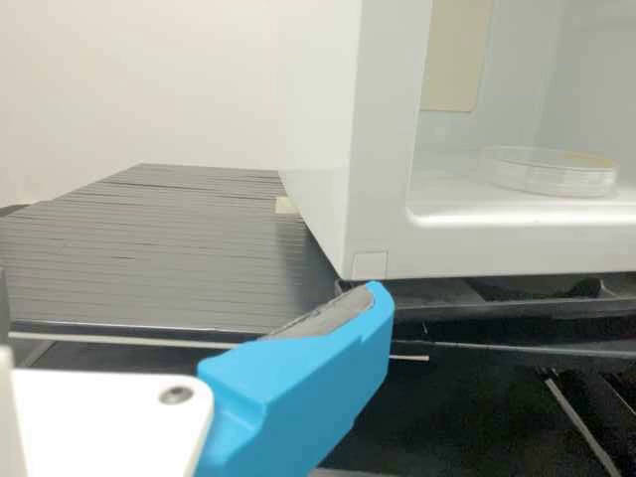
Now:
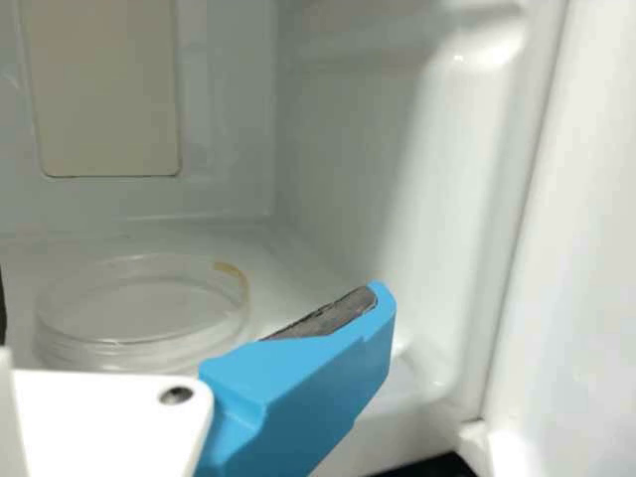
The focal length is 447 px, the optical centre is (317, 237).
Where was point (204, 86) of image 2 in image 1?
[509, 41]
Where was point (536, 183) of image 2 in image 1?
out of view
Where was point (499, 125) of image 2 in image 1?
out of view
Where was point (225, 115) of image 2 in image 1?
[519, 64]
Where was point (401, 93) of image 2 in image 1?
out of view
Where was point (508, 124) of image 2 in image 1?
out of view
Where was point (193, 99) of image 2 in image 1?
[499, 51]
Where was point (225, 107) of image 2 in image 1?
[520, 58]
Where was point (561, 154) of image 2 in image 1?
out of view
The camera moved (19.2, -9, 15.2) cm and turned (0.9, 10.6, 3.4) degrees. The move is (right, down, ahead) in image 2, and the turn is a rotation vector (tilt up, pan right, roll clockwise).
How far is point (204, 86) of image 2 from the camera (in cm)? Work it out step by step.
In image 1: (509, 41)
Lens distortion: small
Corrected for the turn = (509, 41) rotated by (-0.9, -10.6, -3.4) degrees = (406, 52)
Shift in x = 406 - 204 = 202 px
Pixels from centre = 406 - 317 = 89 px
Depth = (focal length * move right - pixels from centre * move ahead) / shift = (447 * 19.2 - 89 * 15.2) / 202 = (8582.4 - 1352.8) / 202 = 7229.6 / 202 = 35.8 cm
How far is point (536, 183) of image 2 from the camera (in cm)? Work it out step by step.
In image 1: out of view, so can't triangulate
Depth ≈ 15.9 cm
